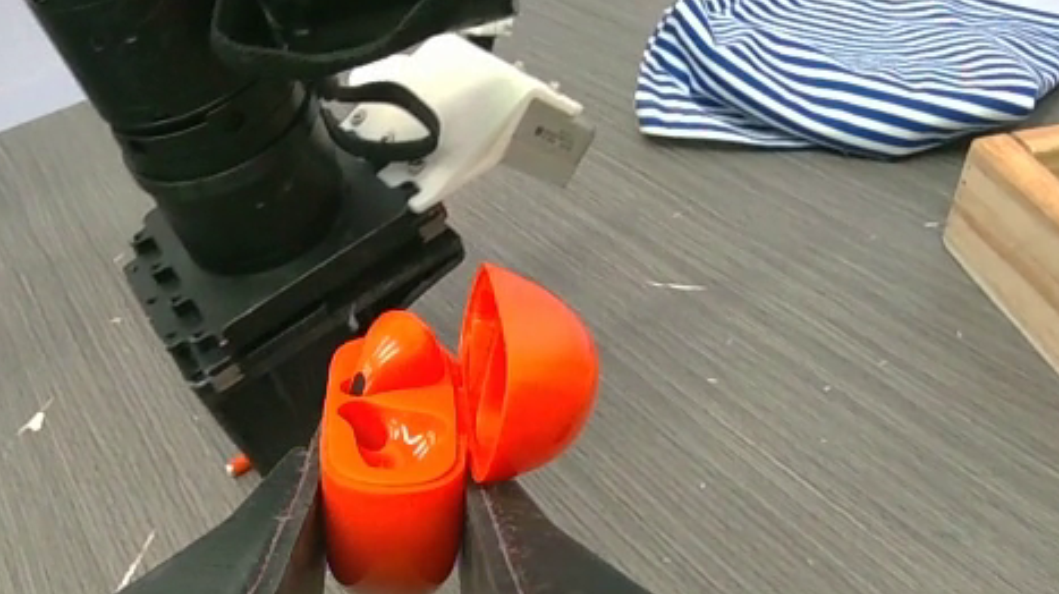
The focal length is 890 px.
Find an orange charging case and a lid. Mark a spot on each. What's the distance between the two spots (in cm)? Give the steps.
Orange charging case: pixel (420, 420), depth: about 13.1 cm
Lid: pixel (524, 354), depth: about 11.8 cm
Offset across the image: about 1.7 cm
Depth offset = 13.1 - 11.8 = 1.3 cm
Straight-line distance = sqrt(offset across the image^2 + depth offset^2) = sqrt(1.7^2 + 1.3^2) = 2.1 cm
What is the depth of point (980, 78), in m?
0.422
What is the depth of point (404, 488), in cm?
11.7
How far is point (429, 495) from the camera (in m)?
0.118
